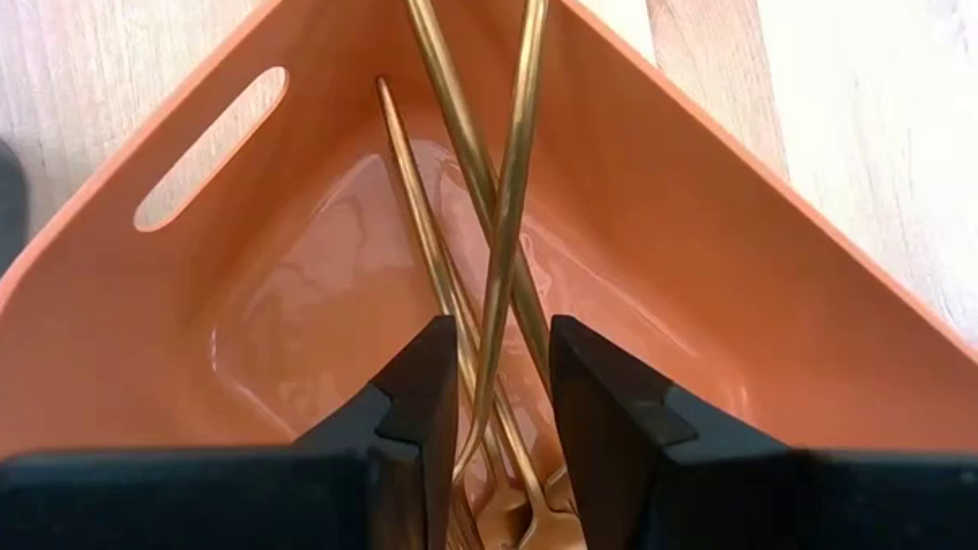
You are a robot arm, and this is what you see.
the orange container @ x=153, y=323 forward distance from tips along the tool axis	1.2 inches
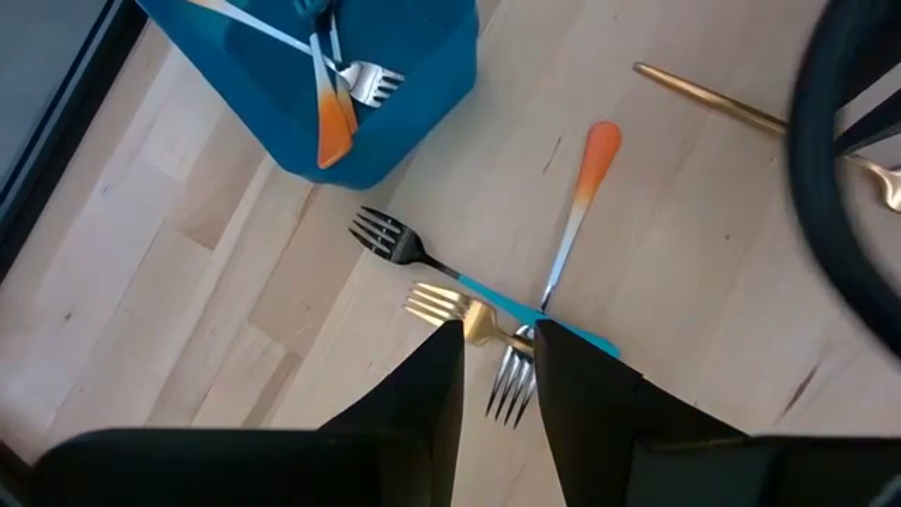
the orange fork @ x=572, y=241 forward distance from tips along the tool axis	5.7 inches
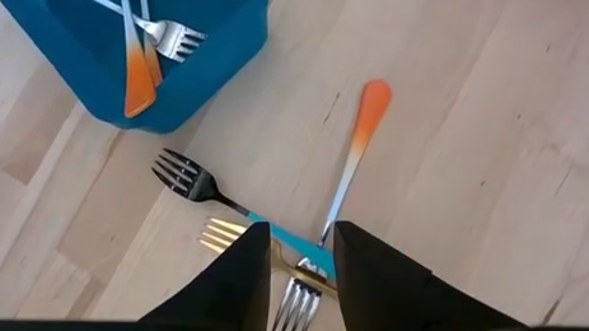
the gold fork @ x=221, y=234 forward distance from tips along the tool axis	5.4 inches
